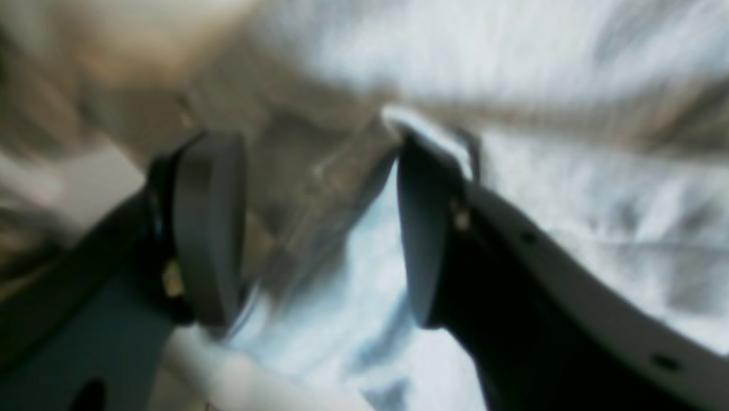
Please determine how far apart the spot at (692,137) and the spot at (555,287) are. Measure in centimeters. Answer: Somewhere around 15.1 centimeters.
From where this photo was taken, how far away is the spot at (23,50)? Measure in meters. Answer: Roughly 0.177 meters.
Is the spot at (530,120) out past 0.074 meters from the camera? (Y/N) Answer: Y
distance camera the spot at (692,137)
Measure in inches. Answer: Depth: 7.1 inches.
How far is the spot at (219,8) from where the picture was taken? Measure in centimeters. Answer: Looks like 18.1 centimeters.
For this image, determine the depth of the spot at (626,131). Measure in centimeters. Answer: Approximately 17.7 centimeters.
